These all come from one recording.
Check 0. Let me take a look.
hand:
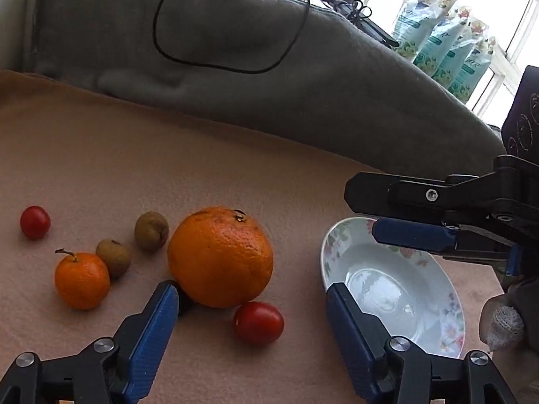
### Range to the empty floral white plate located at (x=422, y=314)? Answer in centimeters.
24.9cm

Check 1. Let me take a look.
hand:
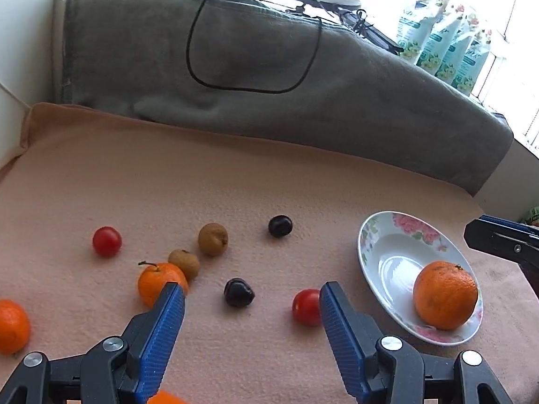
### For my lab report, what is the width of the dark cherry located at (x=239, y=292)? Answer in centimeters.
2.5cm

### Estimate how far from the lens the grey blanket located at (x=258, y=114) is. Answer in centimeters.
36.4cm

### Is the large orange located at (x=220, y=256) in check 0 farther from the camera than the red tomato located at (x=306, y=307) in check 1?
no

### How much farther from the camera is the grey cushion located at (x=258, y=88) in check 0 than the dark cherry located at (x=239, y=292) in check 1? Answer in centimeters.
10.1cm

